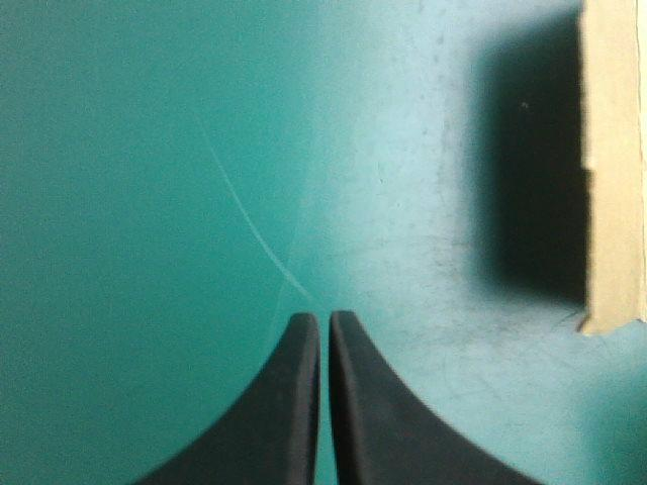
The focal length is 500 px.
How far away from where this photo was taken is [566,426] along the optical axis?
9.56 inches

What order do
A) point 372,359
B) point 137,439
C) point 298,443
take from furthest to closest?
point 137,439
point 372,359
point 298,443

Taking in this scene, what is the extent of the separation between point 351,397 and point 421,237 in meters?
0.178

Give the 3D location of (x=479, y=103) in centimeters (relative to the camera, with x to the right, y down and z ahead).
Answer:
(8.1, -5.8, 25.5)

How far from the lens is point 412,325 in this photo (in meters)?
0.248

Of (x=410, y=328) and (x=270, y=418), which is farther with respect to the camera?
(x=410, y=328)

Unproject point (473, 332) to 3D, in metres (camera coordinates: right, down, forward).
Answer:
(0.076, 0.057, 0.248)

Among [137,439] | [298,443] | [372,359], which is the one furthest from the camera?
[137,439]

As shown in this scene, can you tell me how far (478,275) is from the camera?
24.9 cm

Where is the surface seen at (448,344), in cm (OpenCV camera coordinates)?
(6.3, 6.2, 24.7)

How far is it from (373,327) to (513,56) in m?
0.155

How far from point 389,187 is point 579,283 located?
103 mm

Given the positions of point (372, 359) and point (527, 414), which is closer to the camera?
point (372, 359)

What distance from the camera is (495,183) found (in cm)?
25.2

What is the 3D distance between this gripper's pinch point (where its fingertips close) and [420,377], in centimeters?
14.2

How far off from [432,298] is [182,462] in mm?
200

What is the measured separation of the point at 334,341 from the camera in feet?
0.332

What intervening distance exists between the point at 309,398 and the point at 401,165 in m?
0.181

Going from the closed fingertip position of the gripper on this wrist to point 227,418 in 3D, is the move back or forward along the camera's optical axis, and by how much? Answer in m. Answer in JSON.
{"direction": "back", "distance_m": 0.046}

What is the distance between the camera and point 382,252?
0.825 feet

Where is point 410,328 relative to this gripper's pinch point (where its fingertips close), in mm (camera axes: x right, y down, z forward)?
(44, 24, 128)

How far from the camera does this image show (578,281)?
0.246m

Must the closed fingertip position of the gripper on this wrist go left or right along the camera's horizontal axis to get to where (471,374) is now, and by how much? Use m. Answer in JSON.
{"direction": "right", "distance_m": 0.073}

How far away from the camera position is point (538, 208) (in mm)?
250

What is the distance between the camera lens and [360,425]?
7.2 cm

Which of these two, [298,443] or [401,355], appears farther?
[401,355]

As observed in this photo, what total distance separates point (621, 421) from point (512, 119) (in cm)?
15.5
